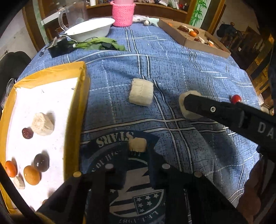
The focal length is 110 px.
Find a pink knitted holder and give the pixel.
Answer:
(123, 14)

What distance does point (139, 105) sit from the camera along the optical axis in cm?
15.3

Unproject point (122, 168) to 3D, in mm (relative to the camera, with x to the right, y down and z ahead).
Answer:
(-11, 38, 75)

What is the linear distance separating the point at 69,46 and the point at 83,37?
0.04m

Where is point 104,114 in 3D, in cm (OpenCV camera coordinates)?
(-4.5, -0.6, 14.4)

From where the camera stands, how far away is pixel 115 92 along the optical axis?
0.16 metres

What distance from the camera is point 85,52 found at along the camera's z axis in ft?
0.51

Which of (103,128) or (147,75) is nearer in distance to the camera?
(103,128)

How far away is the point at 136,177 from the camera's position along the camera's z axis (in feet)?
0.38

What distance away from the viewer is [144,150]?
0.376ft

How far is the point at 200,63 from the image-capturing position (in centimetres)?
21.7

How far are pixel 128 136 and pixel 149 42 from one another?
25.5 cm

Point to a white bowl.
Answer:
(89, 29)

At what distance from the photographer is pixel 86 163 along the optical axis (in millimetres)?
116

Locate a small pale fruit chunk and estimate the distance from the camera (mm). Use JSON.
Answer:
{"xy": [137, 144], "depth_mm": 115}

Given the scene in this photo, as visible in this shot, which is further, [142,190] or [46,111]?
[46,111]

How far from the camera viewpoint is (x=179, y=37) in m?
0.24

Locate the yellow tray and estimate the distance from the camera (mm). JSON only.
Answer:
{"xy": [80, 77], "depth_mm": 123}

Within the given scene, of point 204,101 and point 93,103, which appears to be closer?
point 204,101

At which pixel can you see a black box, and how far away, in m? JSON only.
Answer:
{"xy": [59, 47], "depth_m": 0.159}

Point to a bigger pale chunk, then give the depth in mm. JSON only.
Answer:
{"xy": [141, 93], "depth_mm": 132}

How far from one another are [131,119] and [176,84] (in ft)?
0.34

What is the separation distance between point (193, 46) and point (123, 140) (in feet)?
1.11
